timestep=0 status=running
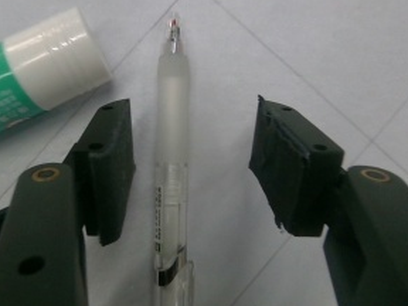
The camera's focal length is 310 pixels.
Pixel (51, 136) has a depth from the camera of 11.1 cm.
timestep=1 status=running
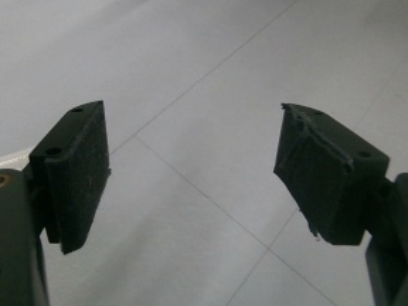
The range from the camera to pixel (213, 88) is 19.8 cm.
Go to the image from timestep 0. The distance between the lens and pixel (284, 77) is 12.2 cm.
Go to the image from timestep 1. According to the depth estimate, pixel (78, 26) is 21.0 cm from the camera.
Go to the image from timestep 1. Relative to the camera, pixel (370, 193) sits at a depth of 8.4 cm.
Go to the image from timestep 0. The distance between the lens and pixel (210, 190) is 11.9 cm.
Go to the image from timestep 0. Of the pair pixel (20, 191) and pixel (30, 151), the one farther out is pixel (30, 151).
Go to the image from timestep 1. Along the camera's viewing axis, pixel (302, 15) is 24.7 cm out.
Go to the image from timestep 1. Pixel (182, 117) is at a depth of 18.3 cm.
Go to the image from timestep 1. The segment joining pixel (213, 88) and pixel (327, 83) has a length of 7.8 cm.
